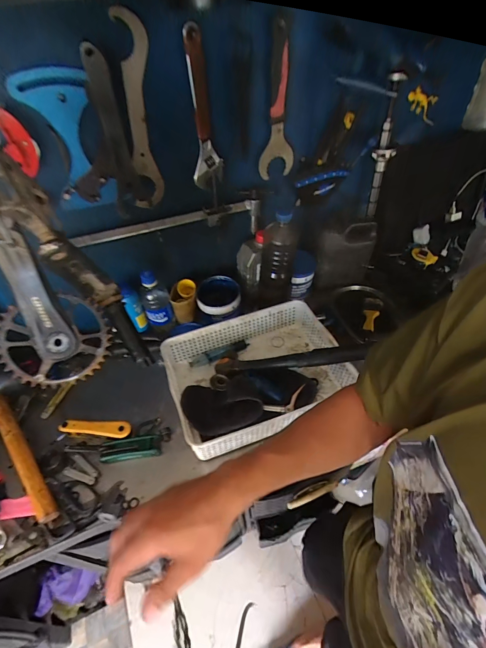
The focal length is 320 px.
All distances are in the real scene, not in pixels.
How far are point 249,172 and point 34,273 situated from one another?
448mm

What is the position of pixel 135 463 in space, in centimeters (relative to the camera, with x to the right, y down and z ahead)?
(-19.5, 25.3, 59.0)

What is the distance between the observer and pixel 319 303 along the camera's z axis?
0.835 metres

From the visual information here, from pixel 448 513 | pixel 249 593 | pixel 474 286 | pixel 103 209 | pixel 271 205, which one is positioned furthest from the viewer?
pixel 249 593

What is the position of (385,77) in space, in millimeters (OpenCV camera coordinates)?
(242, -420, 551)

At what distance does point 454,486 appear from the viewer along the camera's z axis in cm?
21.9

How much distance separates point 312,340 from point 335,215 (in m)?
0.342

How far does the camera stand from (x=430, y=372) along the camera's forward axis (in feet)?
0.900

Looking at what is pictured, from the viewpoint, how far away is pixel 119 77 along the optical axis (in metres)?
0.474

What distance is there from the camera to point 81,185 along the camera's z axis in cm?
53.6

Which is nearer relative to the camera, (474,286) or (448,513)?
(448,513)

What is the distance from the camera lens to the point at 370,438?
0.389m

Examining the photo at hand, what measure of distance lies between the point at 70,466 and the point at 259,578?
91.3 centimetres

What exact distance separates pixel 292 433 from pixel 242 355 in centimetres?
33.0

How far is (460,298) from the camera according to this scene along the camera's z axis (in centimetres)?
25.5

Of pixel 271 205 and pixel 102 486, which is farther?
pixel 271 205

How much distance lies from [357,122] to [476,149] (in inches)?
18.65

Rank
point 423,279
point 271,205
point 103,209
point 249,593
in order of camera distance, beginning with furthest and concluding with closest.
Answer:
1. point 249,593
2. point 423,279
3. point 271,205
4. point 103,209

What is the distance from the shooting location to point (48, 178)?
0.533m

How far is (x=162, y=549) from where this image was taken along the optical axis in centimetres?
31.7

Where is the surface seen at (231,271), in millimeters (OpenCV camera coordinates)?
(-28, -128, 787)

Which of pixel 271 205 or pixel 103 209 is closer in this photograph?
pixel 103 209

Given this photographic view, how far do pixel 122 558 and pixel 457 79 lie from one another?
0.990 metres
